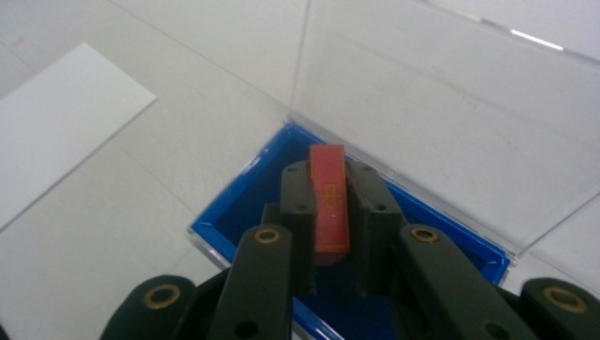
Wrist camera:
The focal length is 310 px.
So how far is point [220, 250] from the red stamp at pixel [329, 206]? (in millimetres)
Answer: Taking depth into account, point [220, 250] and the red stamp at pixel [329, 206] are 82 mm apart.
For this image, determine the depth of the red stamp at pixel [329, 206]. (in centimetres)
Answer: The red stamp at pixel [329, 206] appears at a camera distance of 9.3 cm.
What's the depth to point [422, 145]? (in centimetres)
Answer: The depth of point [422, 145] is 18.7 cm.
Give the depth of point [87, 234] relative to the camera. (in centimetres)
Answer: Seen from the camera, point [87, 234] lies at a depth of 18.2 cm.
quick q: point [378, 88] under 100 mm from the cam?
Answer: nope
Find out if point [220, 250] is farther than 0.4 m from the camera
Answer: nope
